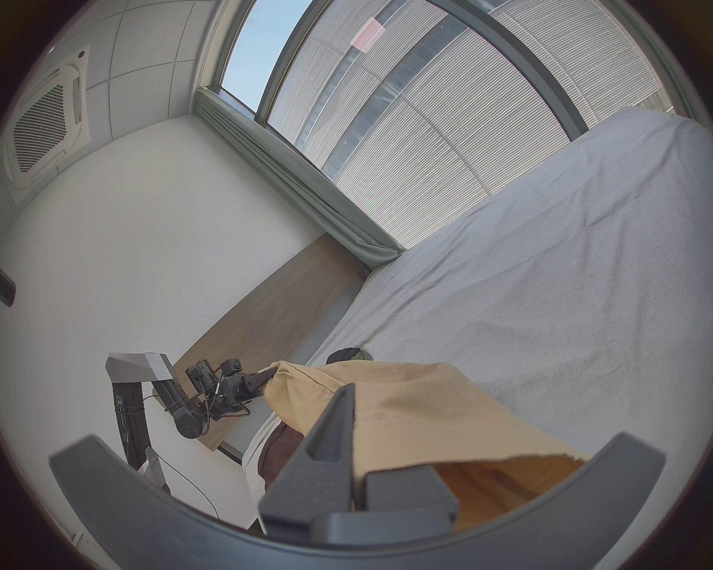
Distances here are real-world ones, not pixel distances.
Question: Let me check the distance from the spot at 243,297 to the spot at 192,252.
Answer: 41.1 cm.

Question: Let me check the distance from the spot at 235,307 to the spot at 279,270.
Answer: 34.2 cm.

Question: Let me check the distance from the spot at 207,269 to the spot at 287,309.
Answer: 51.9 cm.

